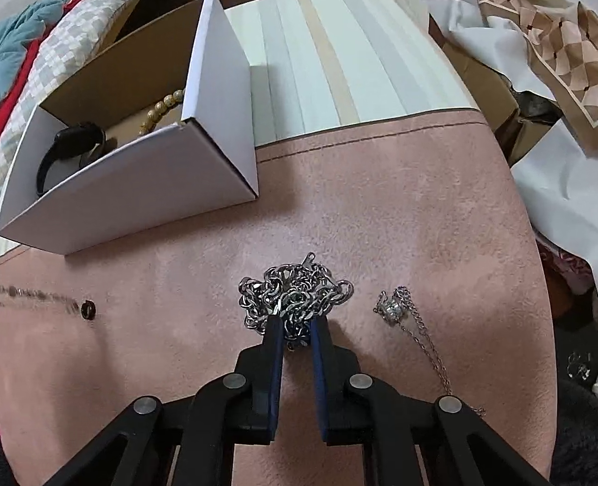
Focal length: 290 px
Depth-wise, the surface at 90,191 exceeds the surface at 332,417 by 1.7 inches.
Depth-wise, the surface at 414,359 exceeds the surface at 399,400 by 1.8 inches.
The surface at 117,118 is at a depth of 8.0 inches.
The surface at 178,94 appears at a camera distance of 7.3 inches.
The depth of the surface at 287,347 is 5.1 inches.
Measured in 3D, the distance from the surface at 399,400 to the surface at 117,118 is 10.9 inches.
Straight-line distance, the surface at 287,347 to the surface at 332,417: 2.5 inches.
